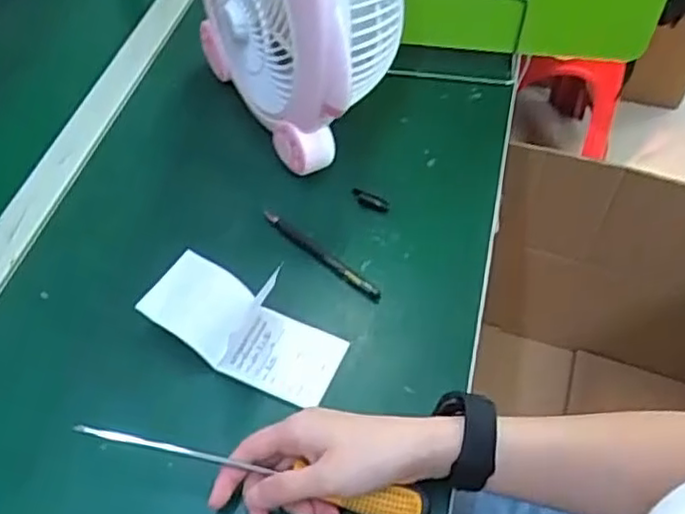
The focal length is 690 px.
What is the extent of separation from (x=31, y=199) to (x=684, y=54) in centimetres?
129.1

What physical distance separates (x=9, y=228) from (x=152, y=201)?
13.0 cm

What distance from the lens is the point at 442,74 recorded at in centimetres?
73.0

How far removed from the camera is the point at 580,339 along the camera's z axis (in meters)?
1.248

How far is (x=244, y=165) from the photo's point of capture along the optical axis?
0.671m

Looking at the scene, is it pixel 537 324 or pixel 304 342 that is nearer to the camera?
pixel 304 342

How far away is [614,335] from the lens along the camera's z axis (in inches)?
48.44

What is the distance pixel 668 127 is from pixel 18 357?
1678mm

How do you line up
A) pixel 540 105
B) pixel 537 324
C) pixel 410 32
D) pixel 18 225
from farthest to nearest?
pixel 540 105 > pixel 537 324 > pixel 410 32 > pixel 18 225

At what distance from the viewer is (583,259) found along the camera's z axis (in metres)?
1.128

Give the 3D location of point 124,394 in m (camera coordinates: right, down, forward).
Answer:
(-0.164, 0.103, 0.513)

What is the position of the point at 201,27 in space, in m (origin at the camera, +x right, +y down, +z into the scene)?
(-0.148, -0.242, 0.722)

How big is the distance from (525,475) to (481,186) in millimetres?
291

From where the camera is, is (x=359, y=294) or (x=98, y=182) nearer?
(x=359, y=294)

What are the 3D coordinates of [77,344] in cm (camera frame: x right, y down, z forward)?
(-21.5, 7.1, 55.3)

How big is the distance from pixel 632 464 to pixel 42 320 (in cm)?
45.8

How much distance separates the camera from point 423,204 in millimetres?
650

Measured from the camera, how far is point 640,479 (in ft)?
1.482

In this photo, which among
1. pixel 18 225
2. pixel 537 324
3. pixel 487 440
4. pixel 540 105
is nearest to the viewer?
pixel 487 440

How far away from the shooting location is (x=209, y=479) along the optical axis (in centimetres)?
50.0

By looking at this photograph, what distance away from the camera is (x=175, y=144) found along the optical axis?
68.7 centimetres

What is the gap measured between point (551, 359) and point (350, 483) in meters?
1.001

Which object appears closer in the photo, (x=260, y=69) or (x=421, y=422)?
(x=421, y=422)
